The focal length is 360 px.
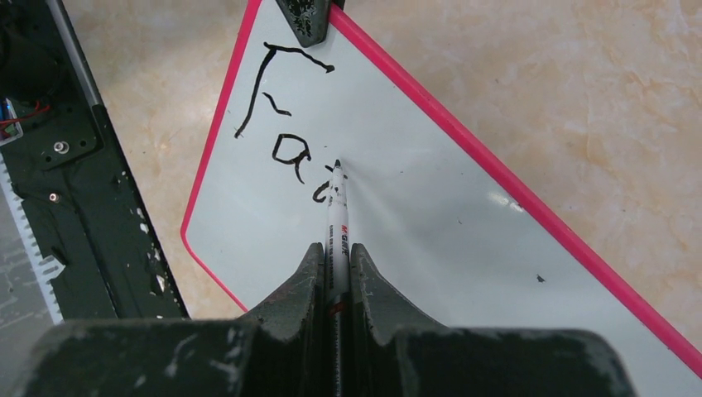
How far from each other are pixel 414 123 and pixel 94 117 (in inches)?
15.27

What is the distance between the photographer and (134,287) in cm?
37.4

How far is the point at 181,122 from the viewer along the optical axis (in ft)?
1.262

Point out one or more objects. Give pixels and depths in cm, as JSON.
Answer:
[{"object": "whiteboard", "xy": [415, 249], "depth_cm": 19.3}]

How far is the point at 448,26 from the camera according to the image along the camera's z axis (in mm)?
383

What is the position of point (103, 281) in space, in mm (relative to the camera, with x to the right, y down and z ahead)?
(-260, 84, 371)

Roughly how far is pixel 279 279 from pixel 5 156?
0.345 m

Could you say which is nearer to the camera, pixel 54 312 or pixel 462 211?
pixel 462 211

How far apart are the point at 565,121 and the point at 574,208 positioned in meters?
0.092

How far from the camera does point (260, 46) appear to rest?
0.179 meters

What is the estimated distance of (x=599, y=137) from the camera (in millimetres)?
371

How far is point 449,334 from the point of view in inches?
1.31

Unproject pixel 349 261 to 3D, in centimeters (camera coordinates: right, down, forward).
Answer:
(-0.1, 2.0, 11.6)

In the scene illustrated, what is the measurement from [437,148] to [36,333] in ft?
1.491

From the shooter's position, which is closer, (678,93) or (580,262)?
(580,262)

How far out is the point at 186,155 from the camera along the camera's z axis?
0.382 m

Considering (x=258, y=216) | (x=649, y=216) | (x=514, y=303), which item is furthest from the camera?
(x=649, y=216)

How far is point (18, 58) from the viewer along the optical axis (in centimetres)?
33.1
